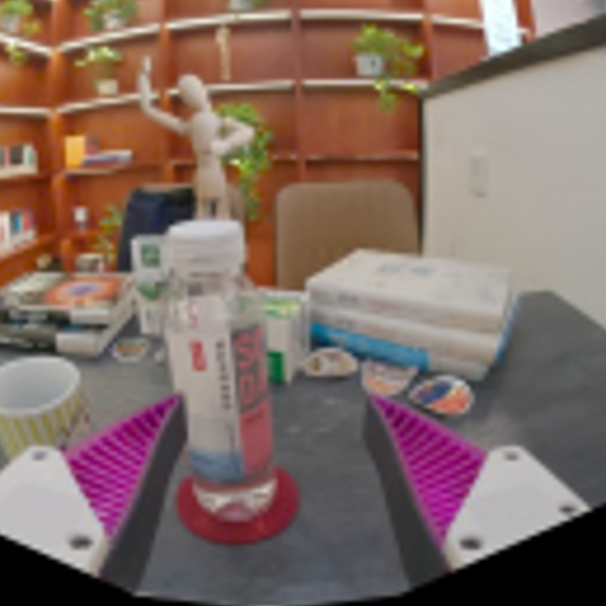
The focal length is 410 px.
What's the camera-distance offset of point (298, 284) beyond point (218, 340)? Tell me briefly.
Approximately 91.1 centimeters.
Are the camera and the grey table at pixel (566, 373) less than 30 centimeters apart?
No
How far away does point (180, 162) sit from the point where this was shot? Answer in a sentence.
That's 232.2 centimeters.
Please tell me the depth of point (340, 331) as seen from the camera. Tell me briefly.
Roughly 47.7 centimeters.
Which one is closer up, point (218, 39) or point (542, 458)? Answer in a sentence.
Point (542, 458) is nearer the lens.
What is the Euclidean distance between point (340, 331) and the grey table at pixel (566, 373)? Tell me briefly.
~27.9 centimeters
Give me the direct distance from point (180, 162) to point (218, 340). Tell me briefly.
Around 241.1 centimeters.
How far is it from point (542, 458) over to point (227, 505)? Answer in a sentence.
My estimate is 25.3 centimeters.
